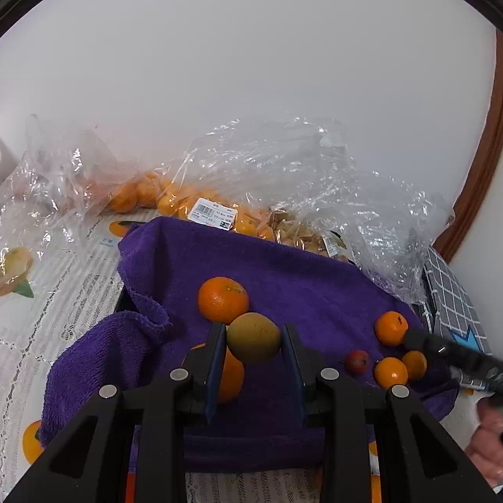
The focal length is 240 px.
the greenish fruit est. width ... 2.5 cm
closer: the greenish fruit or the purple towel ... the greenish fruit
